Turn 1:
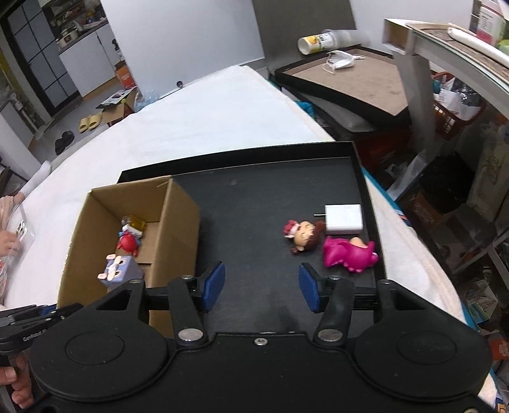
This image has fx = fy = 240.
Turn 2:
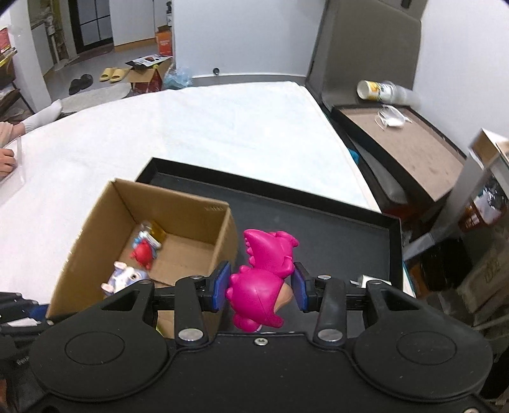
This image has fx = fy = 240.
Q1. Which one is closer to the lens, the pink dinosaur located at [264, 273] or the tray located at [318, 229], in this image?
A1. the pink dinosaur

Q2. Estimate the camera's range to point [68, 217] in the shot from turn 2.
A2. about 30.4 centimetres

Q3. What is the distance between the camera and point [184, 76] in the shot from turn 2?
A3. about 118.9 centimetres

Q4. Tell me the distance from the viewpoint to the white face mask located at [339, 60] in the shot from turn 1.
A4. about 58.5 centimetres

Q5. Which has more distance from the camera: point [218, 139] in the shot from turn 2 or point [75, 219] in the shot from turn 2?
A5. point [218, 139] in the shot from turn 2

